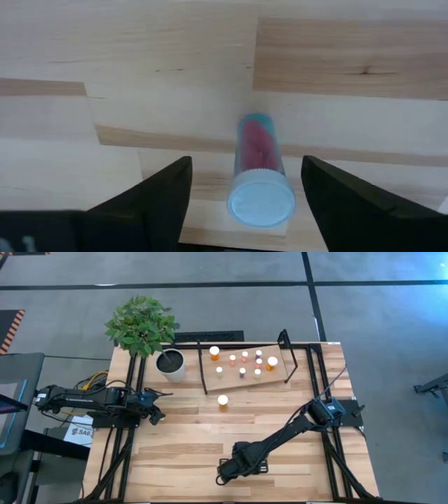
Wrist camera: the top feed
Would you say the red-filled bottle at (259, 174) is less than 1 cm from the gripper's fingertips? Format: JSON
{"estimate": false}
